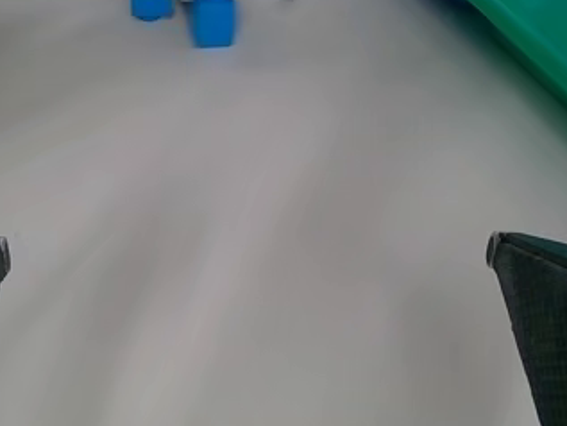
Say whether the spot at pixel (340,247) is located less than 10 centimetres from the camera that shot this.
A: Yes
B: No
B: No
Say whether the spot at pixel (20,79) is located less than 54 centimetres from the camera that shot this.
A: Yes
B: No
A: Yes
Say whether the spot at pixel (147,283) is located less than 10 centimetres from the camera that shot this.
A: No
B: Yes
A: No
